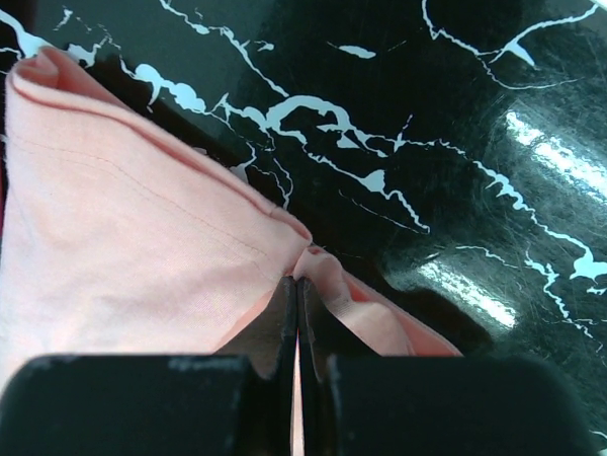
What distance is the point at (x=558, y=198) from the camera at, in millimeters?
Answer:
113 mm
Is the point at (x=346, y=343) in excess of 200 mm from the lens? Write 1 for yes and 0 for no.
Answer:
0
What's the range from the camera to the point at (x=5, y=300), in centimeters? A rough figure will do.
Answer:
23 cm
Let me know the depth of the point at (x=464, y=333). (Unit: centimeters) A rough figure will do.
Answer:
15 cm
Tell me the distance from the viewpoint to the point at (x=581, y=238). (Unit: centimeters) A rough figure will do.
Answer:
12 cm
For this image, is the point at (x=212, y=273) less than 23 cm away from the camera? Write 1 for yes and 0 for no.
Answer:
1
